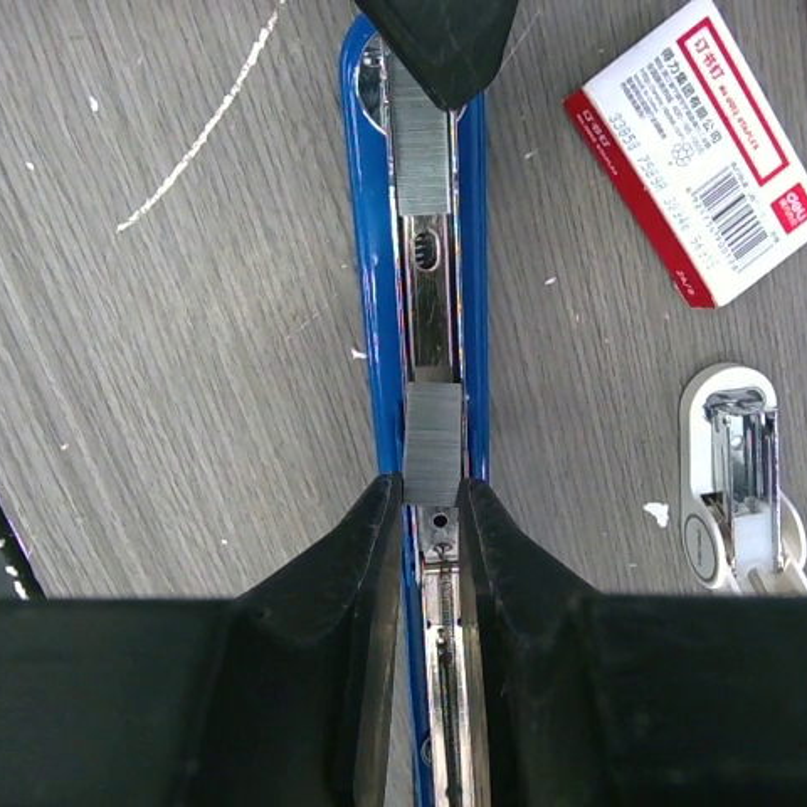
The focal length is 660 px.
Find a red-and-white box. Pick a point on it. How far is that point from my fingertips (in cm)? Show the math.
Where the fingertips would meet: at (430, 490), depth: about 14.9 cm
Red-and-white box: at (678, 121), depth: about 16.3 cm
Ahead = object depth - fingertip depth = 16.3 - 14.9 = 1.4 cm
Right of the fingertips: about 6.2 cm
Down from the fingertips: about -9.0 cm
Distance = sqrt(ahead^2 + right^2 + down^2) = sqrt(1.4^2 + 6.2^2 + (-9.0)^2) = 11.0 cm
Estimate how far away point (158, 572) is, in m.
0.20
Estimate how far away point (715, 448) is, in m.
0.20
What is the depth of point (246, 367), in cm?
18.7
